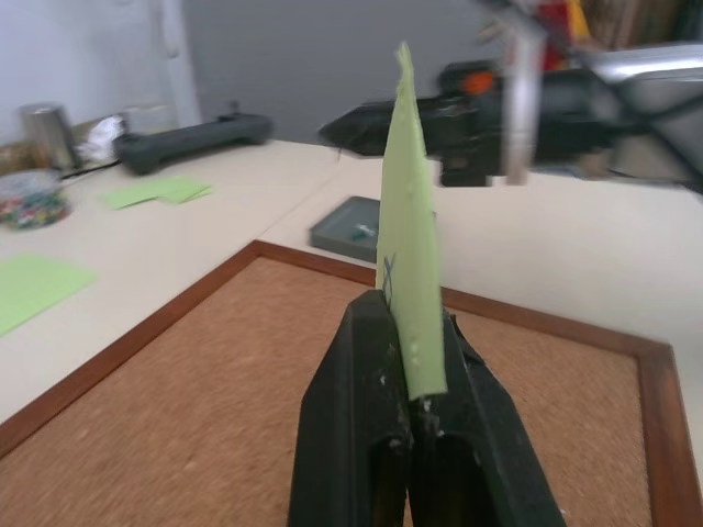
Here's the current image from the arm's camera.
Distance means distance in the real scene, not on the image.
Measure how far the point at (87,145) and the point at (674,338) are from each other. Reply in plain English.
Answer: Best guess: 27.3 in.
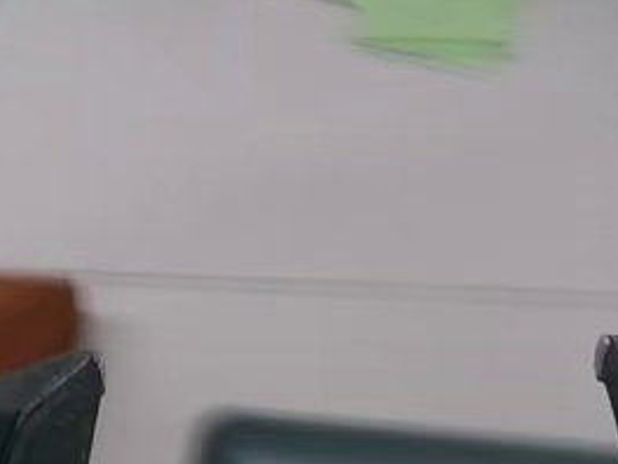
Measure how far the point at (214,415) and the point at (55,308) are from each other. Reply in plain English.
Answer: Best guess: 1.6 in.
